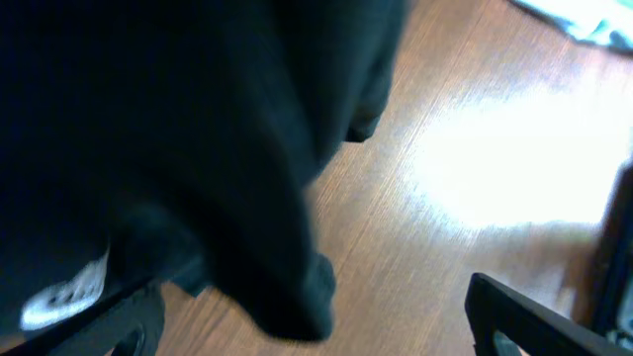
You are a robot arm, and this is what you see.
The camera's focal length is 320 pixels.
Could you estimate how far the surface at (533,237) is from the camera? In centimeters, please. Return JSON.

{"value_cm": 34.1}

i need the depth for the surface at (561,259)
In centimeters, please. Return JSON.

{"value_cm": 34.0}

Give the depth of the surface at (614,222) relative to the camera. In centimeters, please. Return JSON.

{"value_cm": 35.8}

Depth reading at the surface at (553,83)? In centimeters, please. Return JSON.

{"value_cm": 38.6}

How far away does the surface at (462,85) sit from the point where this was shot? In centimeters, please. Return JSON.

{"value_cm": 36.8}

Camera-to-surface at (545,45) range? In centimeters, please. Return JSON.

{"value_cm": 39.6}

what depth is the surface at (523,187) at
In centimeters, please. Return JSON.

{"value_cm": 35.2}

